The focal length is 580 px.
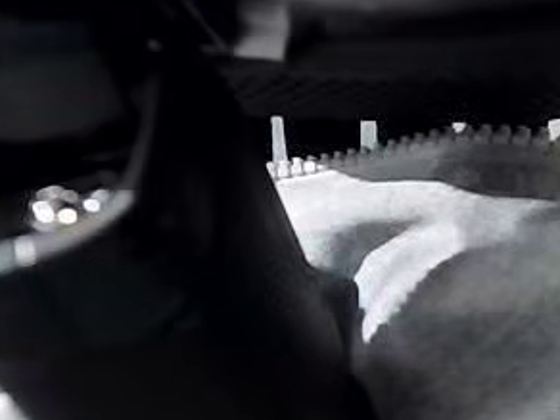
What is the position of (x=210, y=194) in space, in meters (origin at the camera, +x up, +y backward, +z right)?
(0.001, -0.060, -0.007)

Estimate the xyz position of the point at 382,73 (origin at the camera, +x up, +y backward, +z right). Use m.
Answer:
(0.015, -0.068, 0.012)

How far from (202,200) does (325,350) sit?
0.025 m

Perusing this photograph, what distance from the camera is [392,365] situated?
0.077m

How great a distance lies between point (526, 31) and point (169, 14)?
0.036 metres

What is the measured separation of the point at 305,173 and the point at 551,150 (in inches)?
1.46

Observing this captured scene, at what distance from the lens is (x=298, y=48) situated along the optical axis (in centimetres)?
6.6

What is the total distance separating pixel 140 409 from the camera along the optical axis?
65 millimetres

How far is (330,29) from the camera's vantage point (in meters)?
0.064

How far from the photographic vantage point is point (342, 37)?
0.065 m

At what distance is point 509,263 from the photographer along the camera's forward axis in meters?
0.074

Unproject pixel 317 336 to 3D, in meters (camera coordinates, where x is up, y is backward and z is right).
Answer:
(-0.015, -0.070, 0.004)

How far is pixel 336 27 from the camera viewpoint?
64 millimetres

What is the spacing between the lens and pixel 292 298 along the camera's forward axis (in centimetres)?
6.7

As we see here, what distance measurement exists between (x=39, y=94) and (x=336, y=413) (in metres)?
0.047

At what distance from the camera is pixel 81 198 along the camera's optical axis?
0.194ft

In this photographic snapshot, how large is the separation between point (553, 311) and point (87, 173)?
61 millimetres

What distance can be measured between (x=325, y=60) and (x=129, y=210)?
0.027 metres
